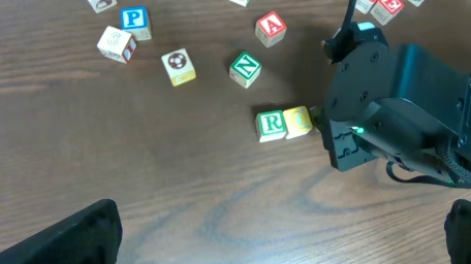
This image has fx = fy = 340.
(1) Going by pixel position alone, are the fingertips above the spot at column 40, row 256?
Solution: yes
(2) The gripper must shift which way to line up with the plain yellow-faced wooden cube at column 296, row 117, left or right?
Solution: right
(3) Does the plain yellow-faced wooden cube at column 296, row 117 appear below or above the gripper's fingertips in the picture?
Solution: above
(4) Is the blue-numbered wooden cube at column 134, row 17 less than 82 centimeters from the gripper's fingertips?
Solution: yes
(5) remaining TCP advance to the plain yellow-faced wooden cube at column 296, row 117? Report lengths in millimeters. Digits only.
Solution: 283
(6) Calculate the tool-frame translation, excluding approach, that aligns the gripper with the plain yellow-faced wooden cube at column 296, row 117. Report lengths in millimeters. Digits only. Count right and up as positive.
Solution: [20, -122]
